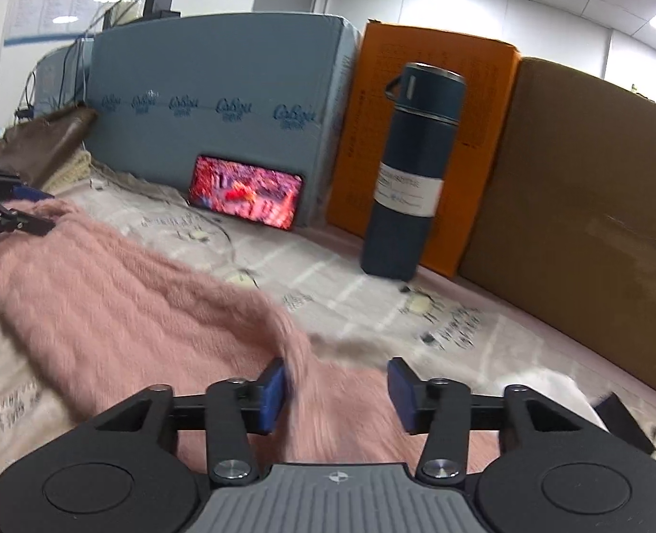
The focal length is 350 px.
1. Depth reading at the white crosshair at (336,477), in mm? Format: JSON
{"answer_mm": 54}
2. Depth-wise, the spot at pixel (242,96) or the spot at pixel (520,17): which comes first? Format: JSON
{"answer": "spot at pixel (242,96)"}
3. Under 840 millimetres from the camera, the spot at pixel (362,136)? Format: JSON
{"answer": true}
